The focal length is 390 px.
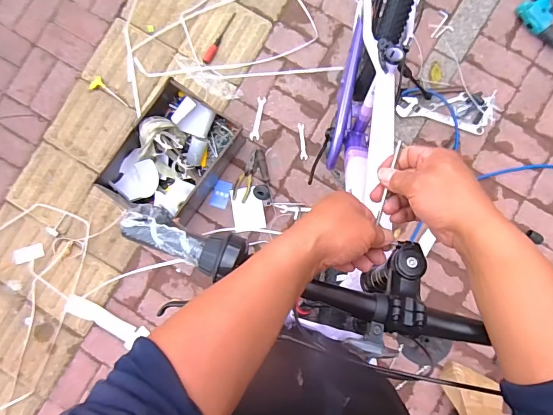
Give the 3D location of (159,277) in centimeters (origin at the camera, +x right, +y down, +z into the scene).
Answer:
(-38.8, 23.4, 129.8)

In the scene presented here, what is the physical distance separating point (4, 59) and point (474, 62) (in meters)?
1.605

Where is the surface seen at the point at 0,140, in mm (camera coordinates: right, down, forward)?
(-964, -233, 1343)

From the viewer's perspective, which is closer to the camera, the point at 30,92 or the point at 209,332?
the point at 209,332

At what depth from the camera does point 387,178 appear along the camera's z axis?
0.453 metres

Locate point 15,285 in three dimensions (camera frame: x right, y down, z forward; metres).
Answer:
(-0.889, 0.264, 1.310)

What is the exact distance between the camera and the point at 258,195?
130.6 cm

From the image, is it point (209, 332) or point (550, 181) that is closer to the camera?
point (209, 332)

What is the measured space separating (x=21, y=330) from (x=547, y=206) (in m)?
1.754

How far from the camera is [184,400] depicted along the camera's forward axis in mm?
276

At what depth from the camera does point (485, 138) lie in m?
1.300

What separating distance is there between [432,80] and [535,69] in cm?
32.2

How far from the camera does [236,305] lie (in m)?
0.325

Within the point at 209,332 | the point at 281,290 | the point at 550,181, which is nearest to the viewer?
the point at 209,332

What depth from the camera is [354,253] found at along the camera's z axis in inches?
15.34

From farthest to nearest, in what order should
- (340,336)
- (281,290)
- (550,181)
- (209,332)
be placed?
(550,181) > (340,336) > (281,290) > (209,332)

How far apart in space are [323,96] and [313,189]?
0.317 meters

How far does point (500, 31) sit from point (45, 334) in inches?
70.95

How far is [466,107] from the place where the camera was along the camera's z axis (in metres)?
1.297

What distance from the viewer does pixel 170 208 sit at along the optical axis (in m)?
1.214

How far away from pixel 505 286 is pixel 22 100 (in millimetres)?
1533

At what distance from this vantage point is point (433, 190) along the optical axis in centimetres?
39.3

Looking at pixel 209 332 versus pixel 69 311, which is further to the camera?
pixel 69 311
